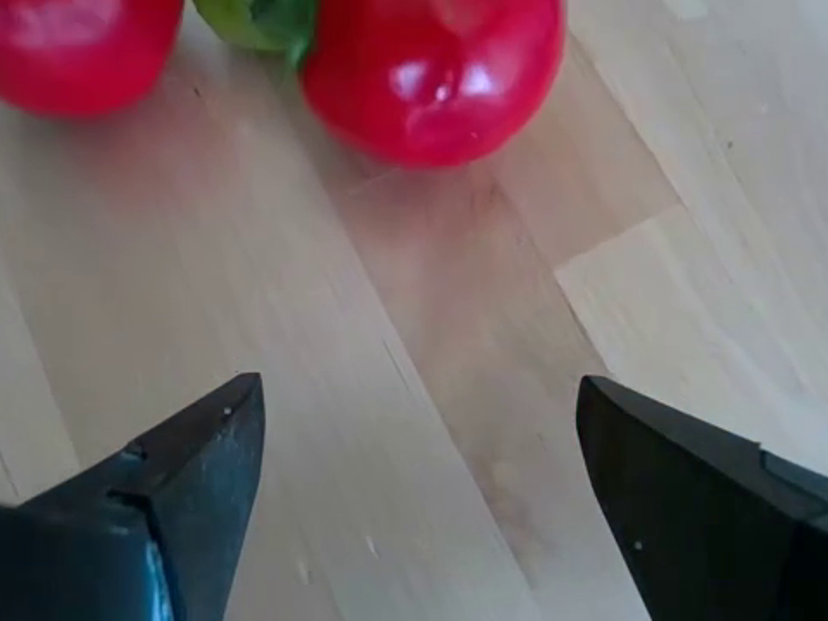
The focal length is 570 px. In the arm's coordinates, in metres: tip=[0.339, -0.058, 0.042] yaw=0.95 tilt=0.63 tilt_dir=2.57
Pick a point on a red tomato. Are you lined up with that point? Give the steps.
Red tomato: pixel (428, 71)
Going straight down, the gripper lands at: (421, 425)
Error right in the picture ~ 0.001 m
Error up in the picture ~ 0.074 m
Picture right, in the arm's axes = (cos(yaw), sin(yaw)) = (cos(0.95), sin(0.95)) = (0.582, 0.813)
Picture up, in the arm's axes = (-sin(yaw), cos(yaw)) = (-0.813, 0.582)
Move = error right * picture right + error up * picture up = 0.001 * (0.582, 0.813) + 0.074 * (-0.813, 0.582) = (-0.060, 0.044) m
New position = tip + move = (0.339, -0.058) + (-0.060, 0.044) = (0.279, -0.014) m
Length of the move = sqrt((-0.060)**2 + 0.044**2) = 0.074 m
Lined up (within 0.02 m)? 0.074 >= 0.02, so no
